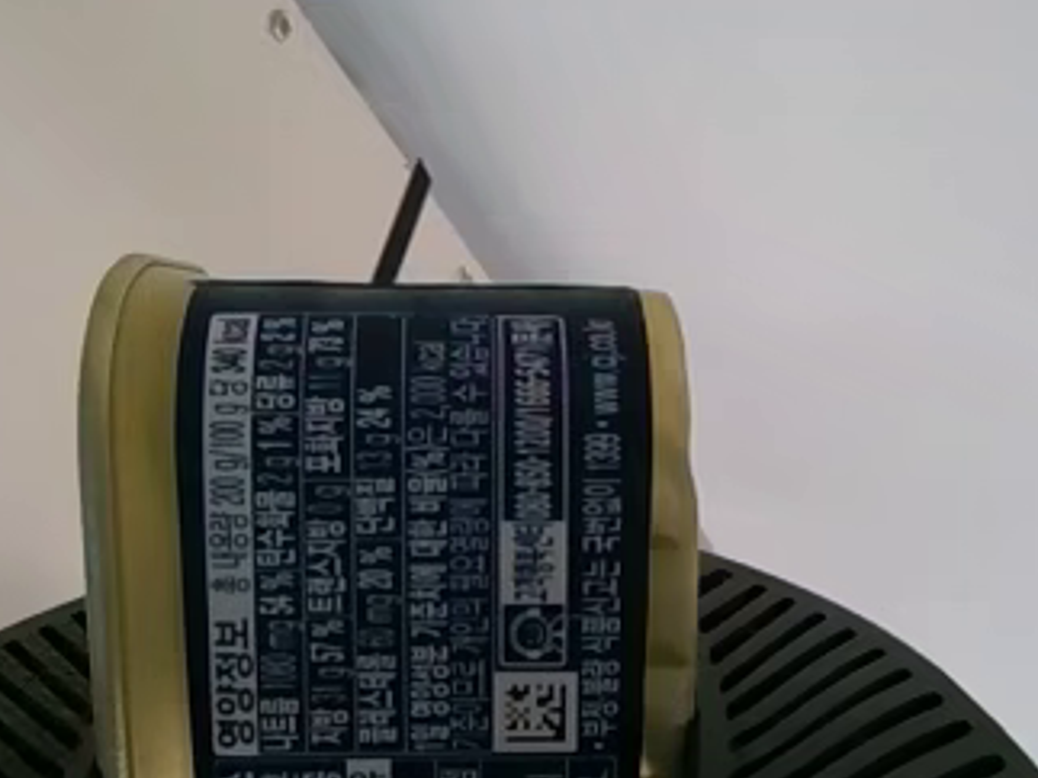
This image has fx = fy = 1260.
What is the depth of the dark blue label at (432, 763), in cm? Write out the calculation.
Real span: about 3.5 cm
Edges: (197, 763), (637, 763)
Span in pixels = 637 - 197 = 440 px
Depth = focal length * real span / span in pixels = 1260 * 3.5 / 440 = 10.0 cm
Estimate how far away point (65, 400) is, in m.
0.58
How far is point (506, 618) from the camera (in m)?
0.10
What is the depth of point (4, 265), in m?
0.54
